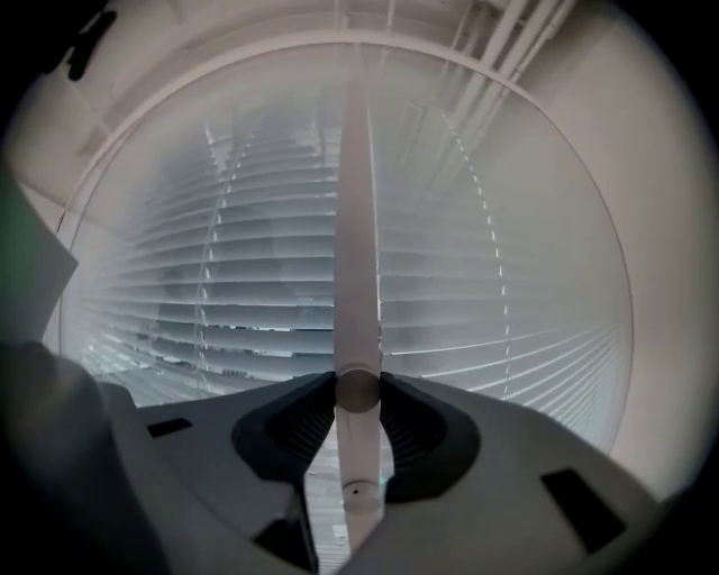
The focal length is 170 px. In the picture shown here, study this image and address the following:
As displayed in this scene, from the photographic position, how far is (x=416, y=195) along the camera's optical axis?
17.9cm

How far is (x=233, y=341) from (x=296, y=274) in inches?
3.64

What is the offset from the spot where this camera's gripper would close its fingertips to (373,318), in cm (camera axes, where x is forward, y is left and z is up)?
(0.8, -1.6, 3.3)

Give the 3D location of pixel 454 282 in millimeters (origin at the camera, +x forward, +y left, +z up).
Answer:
(161, -97, 6)

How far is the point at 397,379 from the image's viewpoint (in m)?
0.091

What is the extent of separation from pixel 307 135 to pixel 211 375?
1.067 ft

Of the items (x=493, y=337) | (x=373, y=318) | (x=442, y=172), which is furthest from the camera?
(x=442, y=172)

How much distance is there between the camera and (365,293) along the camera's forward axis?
0.117 metres

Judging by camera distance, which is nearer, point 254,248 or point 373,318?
point 373,318

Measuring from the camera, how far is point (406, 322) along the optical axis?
151 mm

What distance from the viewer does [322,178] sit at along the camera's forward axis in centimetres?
17.6

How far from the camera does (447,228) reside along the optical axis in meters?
0.173

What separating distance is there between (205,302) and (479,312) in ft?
0.952

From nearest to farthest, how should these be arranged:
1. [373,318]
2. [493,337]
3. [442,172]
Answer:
[373,318] → [493,337] → [442,172]

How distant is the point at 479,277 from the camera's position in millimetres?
164

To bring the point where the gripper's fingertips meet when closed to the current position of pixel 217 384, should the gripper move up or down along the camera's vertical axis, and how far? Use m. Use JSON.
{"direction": "down", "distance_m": 0.046}

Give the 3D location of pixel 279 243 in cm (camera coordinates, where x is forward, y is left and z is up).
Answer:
(15.9, 8.2, 4.6)

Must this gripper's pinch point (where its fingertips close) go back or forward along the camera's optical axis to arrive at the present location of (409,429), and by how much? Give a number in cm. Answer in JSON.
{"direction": "back", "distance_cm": 3.9}

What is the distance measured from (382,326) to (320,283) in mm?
69

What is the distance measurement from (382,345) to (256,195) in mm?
214

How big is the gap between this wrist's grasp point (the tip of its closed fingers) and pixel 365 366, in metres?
0.011

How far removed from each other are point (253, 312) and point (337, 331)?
93 mm

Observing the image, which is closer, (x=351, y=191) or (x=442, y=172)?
(x=351, y=191)

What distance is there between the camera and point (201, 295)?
0.470 feet

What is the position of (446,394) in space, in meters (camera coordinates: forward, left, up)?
(0.064, -0.039, -0.048)

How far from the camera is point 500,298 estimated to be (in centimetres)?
16.2

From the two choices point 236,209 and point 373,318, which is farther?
point 236,209
